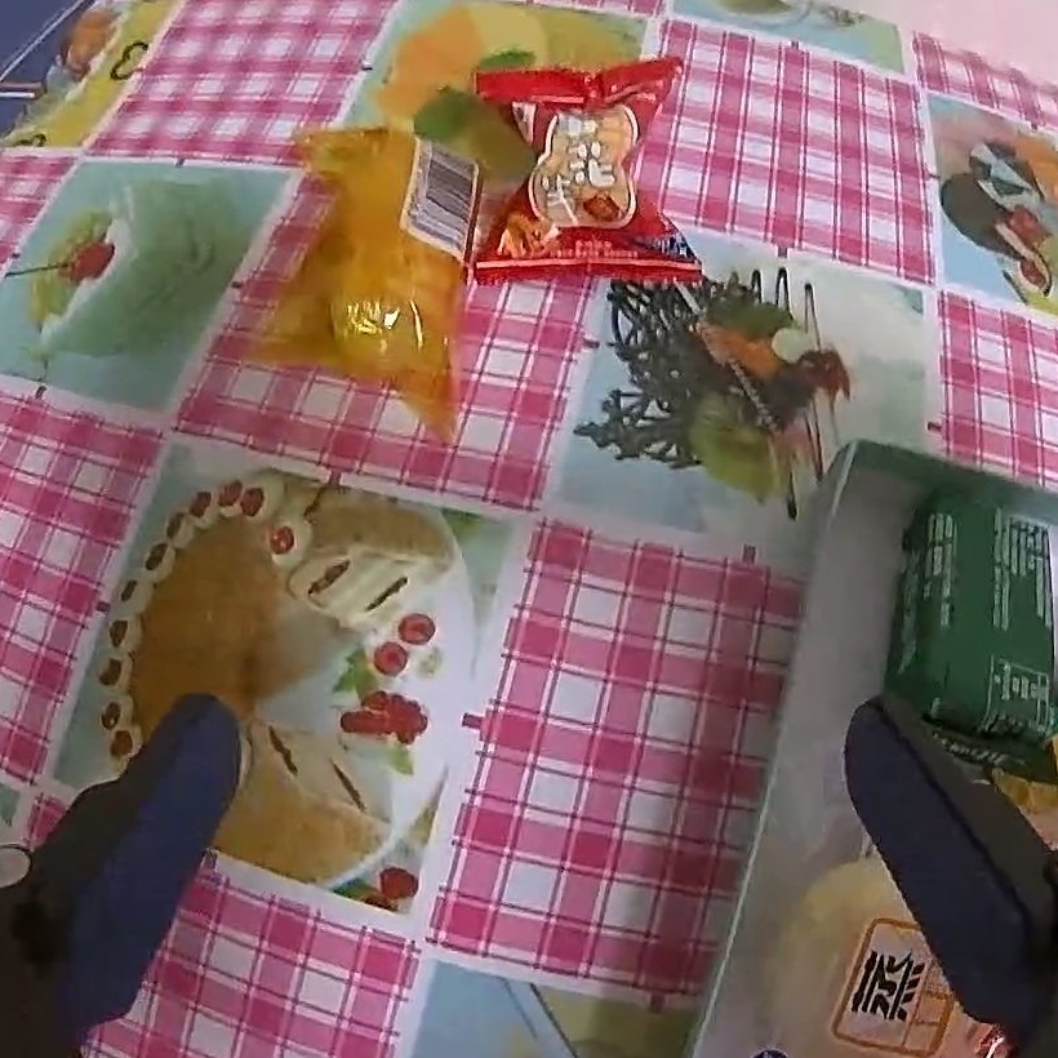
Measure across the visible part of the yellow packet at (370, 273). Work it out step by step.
Physical span ≈ 4.9 cm
Opposite edges: (300, 261), (465, 290)
Span in pixels = √((465 − 300)² + (290 − 261)²) = 168 px
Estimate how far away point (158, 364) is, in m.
0.252
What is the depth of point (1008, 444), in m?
0.239
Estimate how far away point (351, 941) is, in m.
0.178
